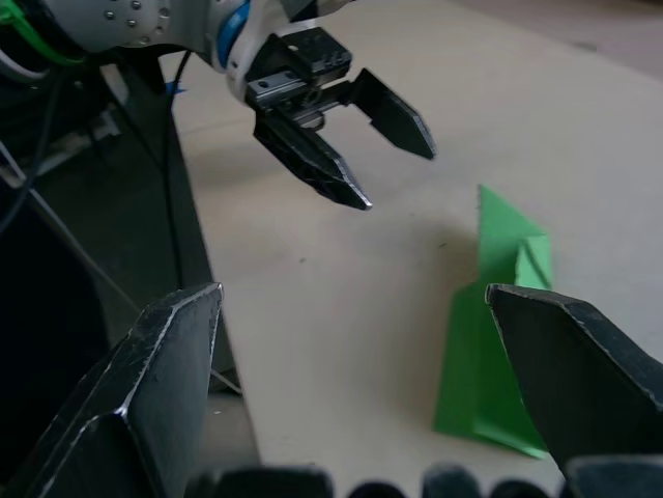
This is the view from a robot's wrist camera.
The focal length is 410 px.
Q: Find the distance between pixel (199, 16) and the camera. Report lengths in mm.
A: 240 mm
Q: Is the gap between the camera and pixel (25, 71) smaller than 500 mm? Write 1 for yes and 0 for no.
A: 1
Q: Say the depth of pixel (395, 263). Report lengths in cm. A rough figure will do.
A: 27 cm
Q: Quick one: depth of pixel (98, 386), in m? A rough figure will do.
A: 0.06 m
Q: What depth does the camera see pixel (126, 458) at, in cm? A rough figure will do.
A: 6 cm
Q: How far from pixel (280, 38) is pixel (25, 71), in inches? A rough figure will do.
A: 6 in
